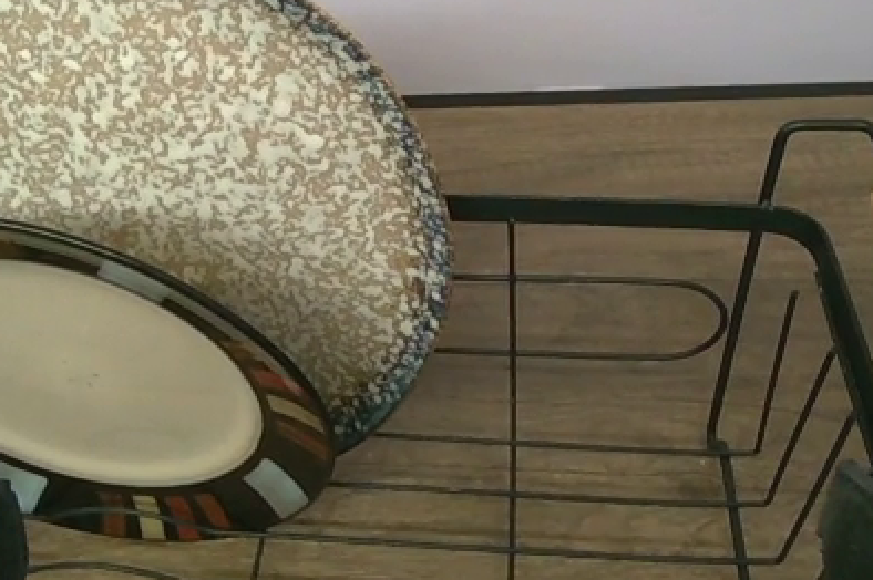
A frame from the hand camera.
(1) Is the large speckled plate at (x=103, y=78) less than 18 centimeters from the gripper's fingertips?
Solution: no
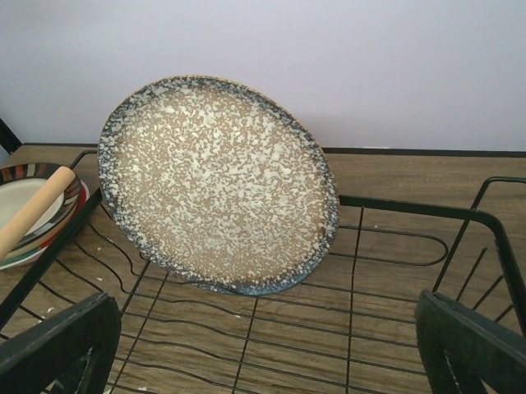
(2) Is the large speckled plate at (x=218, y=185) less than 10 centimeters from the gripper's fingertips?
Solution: no
